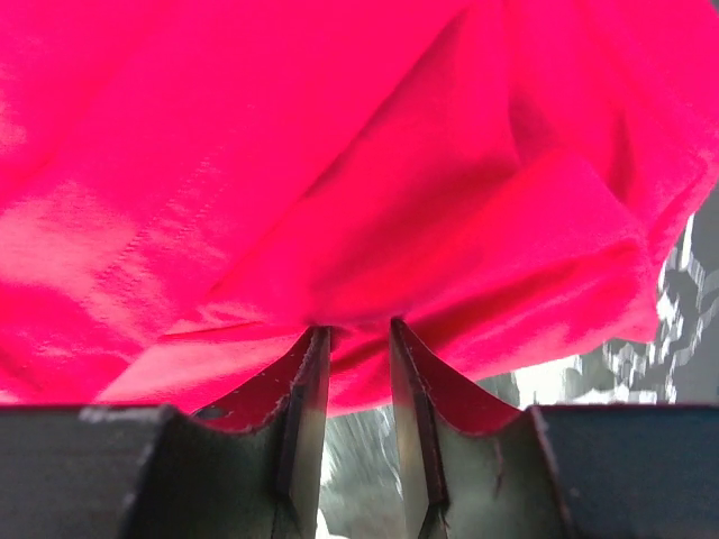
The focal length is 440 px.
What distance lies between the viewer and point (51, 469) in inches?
1.24

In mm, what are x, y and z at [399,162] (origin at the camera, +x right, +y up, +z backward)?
(10, 31, -121)

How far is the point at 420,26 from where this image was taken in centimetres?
10.1

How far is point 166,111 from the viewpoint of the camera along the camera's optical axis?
10.7 cm

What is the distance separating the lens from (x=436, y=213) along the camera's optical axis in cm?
12.9

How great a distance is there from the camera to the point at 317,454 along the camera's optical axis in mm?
109

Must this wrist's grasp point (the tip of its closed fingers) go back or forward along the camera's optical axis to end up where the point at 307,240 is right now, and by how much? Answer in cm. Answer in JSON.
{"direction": "back", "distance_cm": 1.8}

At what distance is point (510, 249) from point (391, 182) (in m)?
0.039

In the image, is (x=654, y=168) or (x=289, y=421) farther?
(x=654, y=168)

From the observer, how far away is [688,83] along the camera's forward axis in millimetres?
111

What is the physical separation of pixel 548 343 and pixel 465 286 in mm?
42

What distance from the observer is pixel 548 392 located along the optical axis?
178 mm

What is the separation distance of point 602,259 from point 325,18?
0.103 m

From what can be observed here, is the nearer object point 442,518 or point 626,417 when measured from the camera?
point 626,417

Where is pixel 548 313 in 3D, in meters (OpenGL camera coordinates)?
(0.060, -0.013, -0.142)

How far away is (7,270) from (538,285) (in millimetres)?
152

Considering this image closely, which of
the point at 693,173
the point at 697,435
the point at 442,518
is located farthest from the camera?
the point at 693,173

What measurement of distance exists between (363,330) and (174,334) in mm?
60

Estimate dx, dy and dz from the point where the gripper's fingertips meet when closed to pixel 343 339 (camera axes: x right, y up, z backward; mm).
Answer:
(-5, -3, 2)

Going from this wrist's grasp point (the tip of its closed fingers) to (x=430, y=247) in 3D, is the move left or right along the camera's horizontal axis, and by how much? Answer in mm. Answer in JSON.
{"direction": "right", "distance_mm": 22}

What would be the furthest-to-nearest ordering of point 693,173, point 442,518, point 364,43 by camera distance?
point 693,173
point 364,43
point 442,518

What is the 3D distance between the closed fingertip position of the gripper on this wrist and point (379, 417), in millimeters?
49

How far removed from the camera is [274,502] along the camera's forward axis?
64 millimetres

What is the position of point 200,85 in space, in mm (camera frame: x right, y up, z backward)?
(-39, 45, -105)

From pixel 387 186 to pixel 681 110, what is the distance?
8.0 cm

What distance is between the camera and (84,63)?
10.4cm
